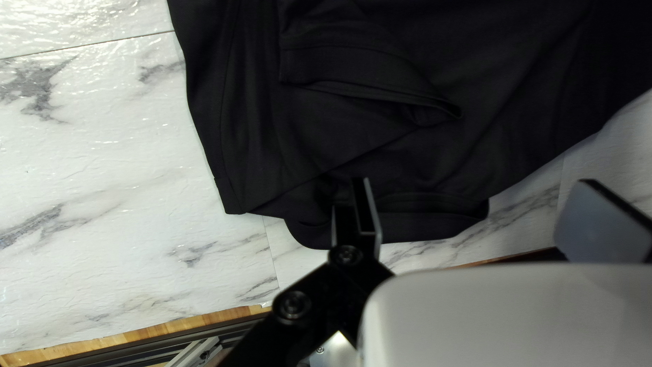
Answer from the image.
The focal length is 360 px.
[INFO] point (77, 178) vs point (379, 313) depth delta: 9.2 inches.
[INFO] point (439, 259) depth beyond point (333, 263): 11.3 inches.
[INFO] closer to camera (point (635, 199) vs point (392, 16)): Point (392, 16).
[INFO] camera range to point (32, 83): 10.8 inches.
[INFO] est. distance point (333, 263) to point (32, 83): 11.8 inches.
